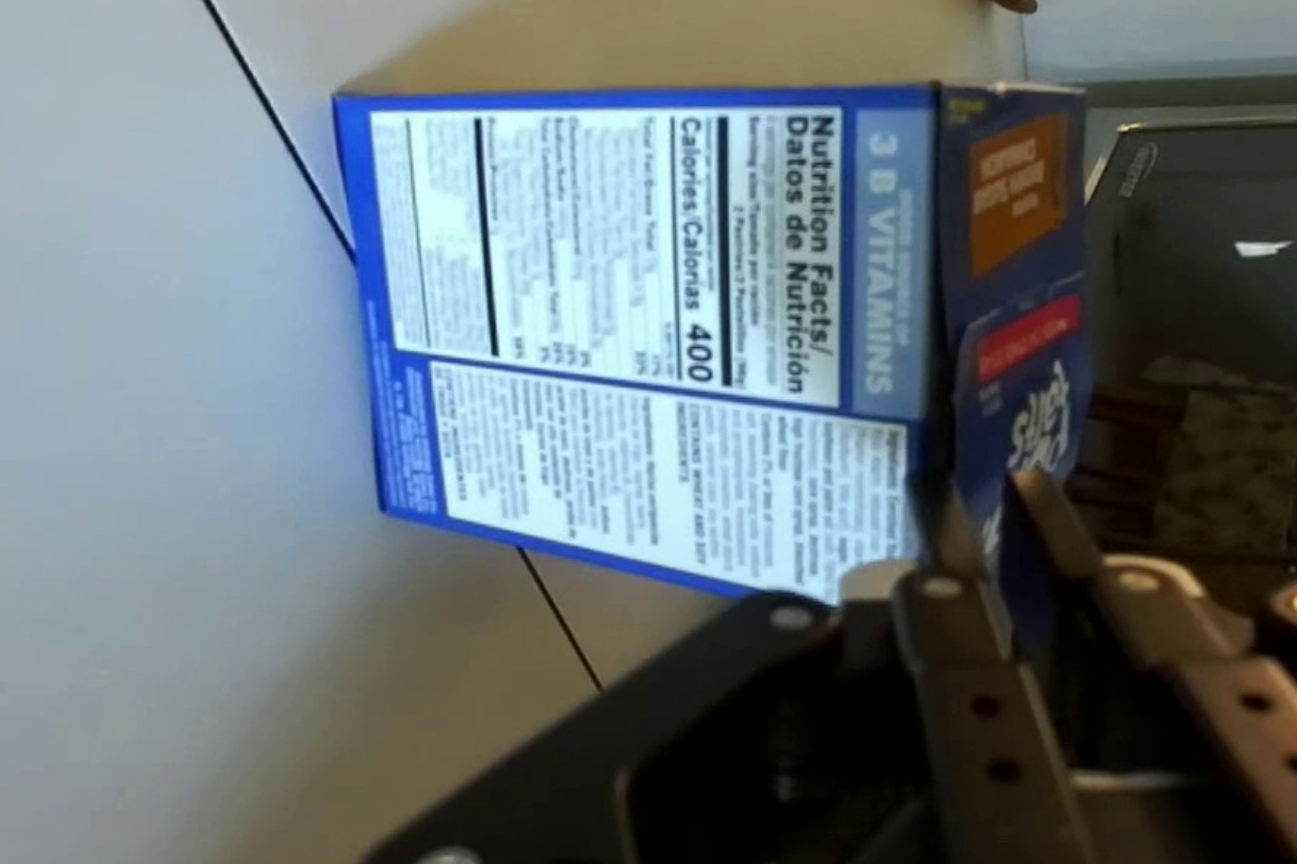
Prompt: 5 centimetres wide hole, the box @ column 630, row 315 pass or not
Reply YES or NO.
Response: NO

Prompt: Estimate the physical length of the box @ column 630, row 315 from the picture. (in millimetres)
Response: 155 millimetres end to end.

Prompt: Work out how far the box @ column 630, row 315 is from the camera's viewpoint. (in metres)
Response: The camera is 0.197 metres from the box @ column 630, row 315.

